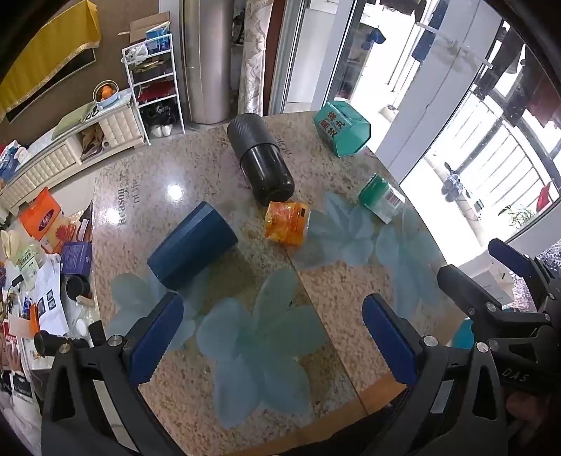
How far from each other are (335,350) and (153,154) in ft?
1.654

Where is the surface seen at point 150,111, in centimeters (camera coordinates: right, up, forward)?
(-95.9, 92.8, 124.7)

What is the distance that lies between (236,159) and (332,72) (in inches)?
33.39

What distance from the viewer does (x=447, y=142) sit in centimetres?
160.4

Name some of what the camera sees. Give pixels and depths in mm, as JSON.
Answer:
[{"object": "dark blue cup", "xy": [191, 245], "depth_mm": 251}, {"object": "teal box", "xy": [342, 127], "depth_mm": 377}, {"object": "green lid", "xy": [377, 195], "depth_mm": 345}, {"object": "black cylinder", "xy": [259, 161], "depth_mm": 321}, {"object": "orange jar", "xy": [288, 222], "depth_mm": 286}, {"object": "speckled table", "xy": [333, 287], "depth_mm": 314}]

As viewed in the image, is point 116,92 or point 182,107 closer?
point 116,92

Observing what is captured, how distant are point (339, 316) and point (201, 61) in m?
1.555

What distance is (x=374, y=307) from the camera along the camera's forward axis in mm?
95

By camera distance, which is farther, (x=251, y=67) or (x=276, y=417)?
(x=251, y=67)

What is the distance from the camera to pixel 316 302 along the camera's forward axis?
11.83 inches

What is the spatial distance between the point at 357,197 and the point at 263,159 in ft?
0.661

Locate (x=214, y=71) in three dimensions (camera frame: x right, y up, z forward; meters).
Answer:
(-0.420, 1.097, 1.118)

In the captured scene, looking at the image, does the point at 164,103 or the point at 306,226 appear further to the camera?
the point at 164,103

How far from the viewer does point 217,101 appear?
1340 mm

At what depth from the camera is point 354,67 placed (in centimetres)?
138.0

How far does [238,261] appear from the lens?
314 millimetres

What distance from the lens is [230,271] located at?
0.305 meters

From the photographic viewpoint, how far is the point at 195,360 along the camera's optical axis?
24.2 centimetres
